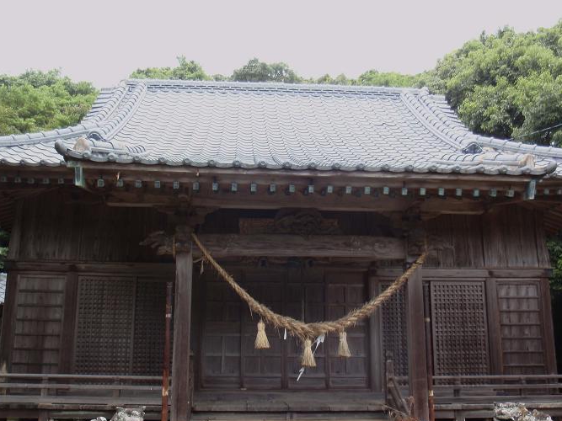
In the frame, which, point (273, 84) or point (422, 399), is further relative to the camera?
point (273, 84)

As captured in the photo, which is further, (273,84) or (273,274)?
(273,84)

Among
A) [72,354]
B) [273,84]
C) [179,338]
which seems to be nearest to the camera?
[179,338]

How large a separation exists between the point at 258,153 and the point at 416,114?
545 centimetres

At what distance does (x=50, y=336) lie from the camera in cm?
839

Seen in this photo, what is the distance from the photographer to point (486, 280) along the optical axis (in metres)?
9.30

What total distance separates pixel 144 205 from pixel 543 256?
700 cm

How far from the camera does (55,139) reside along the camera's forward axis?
900 centimetres

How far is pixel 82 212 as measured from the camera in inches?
349

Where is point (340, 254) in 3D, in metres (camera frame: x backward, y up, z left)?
(-7.10, -0.60, -0.81)

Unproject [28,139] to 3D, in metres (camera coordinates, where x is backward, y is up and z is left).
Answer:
(-8.58, 1.14, 4.07)

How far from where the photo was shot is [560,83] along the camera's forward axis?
1597cm

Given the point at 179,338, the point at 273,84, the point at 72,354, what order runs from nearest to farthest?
1. the point at 179,338
2. the point at 72,354
3. the point at 273,84

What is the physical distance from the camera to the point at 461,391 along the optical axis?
872 cm

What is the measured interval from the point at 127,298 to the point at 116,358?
97 cm

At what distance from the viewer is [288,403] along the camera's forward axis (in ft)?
25.3

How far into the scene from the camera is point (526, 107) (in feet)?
52.2

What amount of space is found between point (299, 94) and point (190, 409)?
8.74m

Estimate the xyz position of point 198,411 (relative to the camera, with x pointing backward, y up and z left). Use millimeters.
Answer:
(-7492, -2902, 1192)

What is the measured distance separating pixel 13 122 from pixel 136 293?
1554cm

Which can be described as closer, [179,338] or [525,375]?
[179,338]

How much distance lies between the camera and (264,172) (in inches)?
245

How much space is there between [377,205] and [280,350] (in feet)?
11.9
